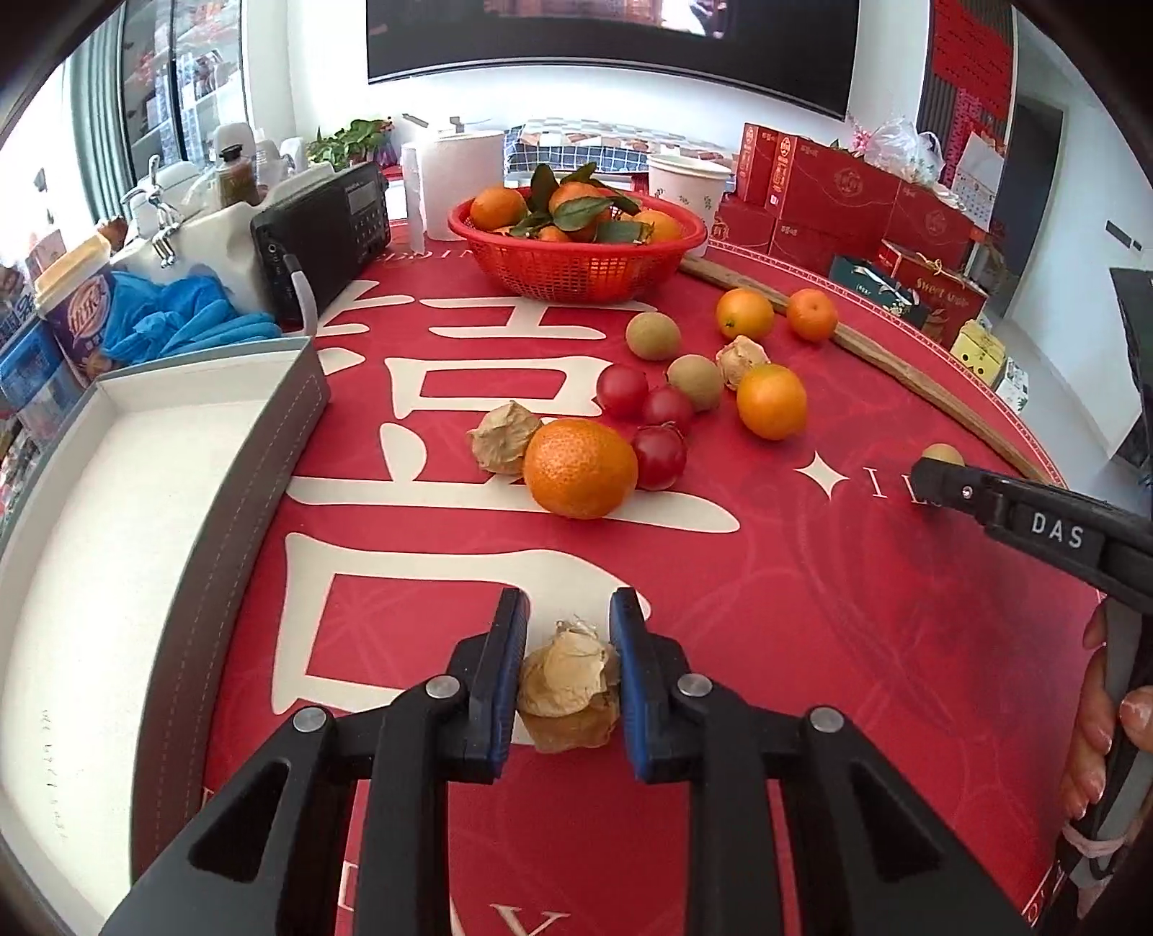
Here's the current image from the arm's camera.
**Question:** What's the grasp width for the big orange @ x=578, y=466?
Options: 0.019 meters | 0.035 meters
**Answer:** 0.035 meters

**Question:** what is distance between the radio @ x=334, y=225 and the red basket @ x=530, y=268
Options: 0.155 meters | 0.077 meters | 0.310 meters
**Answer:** 0.155 meters

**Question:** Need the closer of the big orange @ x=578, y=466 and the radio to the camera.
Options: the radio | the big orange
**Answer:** the big orange

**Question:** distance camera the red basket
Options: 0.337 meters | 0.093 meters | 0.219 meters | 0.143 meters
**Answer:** 0.219 meters

